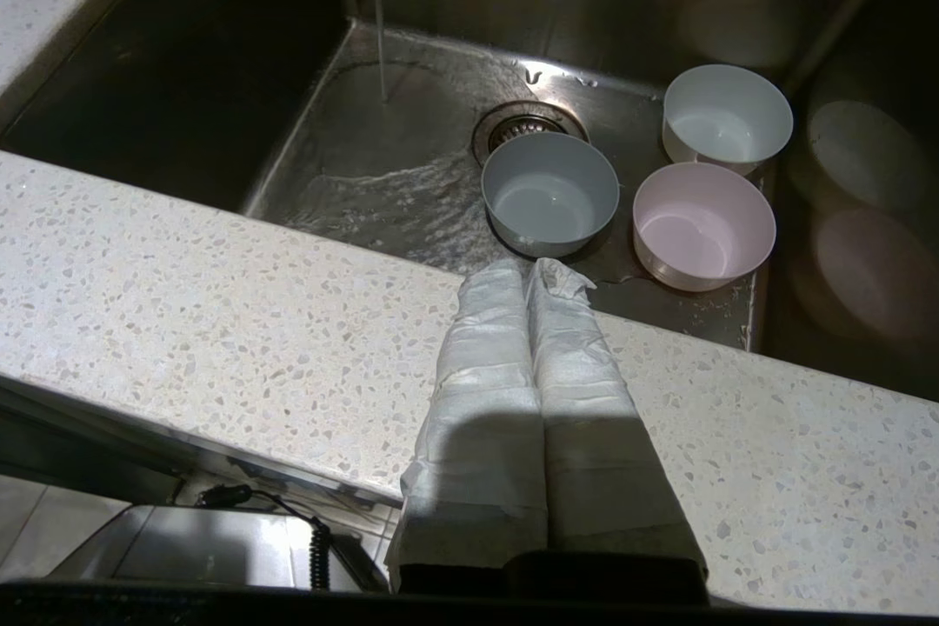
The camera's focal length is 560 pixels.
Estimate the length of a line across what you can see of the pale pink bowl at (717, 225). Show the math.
True span ≈ 12.1 cm
Edge pixels: (633, 230), (775, 222)
Span in pixels = sqrt((775 - 633)^2 + (230 - 222)^2) = 142 px
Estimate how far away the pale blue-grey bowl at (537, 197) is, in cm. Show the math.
True span ≈ 12.1 cm
Edge pixels: (489, 217), (612, 168)
Span in pixels = sqrt((612 - 489)^2 + (217 - 168)^2) = 132 px
Depth = focal length * true span / span in pixels = 560 * 12.1 / 132 = 51.3 cm
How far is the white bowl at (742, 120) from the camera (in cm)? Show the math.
True span ≈ 12.4 cm
Edge pixels: (662, 106), (792, 130)
Span in pixels = sqrt((792 - 662)^2 + (130 - 106)^2) = 132 px
Depth = focal length * true span / span in pixels = 560 * 12.4 / 132 = 52.6 cm
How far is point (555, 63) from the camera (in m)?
0.613
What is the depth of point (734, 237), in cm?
51.9
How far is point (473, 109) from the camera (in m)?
0.591
